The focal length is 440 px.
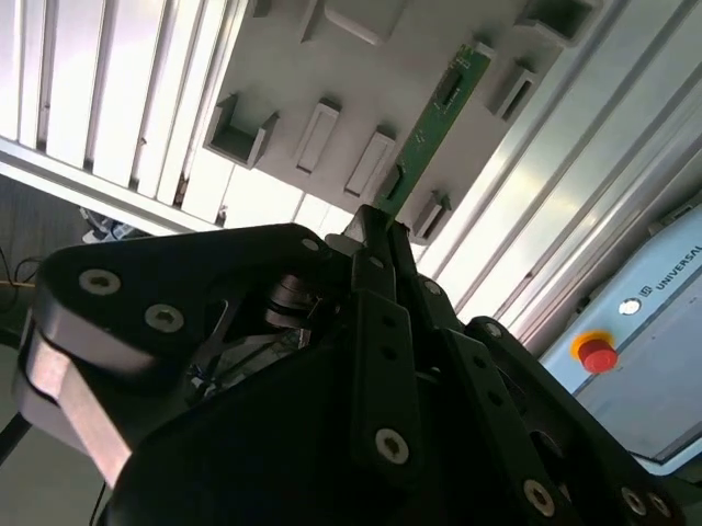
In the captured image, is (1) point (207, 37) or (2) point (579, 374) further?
(2) point (579, 374)

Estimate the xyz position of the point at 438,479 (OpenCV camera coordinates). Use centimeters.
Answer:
(1.5, 3.7, 7.3)

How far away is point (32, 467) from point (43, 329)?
1.895 meters

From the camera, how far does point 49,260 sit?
0.240 feet

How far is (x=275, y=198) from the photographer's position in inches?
14.76

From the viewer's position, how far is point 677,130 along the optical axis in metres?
0.326

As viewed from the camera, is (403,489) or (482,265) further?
(482,265)

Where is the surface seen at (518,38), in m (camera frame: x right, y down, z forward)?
(0.115, -0.151, 0.294)

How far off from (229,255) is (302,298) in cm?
2.5

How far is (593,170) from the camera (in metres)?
0.346

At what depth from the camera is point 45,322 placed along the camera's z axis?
7.0 cm

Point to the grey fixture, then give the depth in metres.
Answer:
[280, 60], 0.310 metres

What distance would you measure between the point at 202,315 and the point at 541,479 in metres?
0.064

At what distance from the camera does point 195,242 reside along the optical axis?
9.6 centimetres

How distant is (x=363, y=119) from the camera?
1.075 ft

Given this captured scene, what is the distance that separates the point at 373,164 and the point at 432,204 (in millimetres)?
56

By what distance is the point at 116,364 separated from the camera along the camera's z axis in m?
0.069

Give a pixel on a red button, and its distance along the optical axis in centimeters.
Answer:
[598, 353], 36.6 centimeters
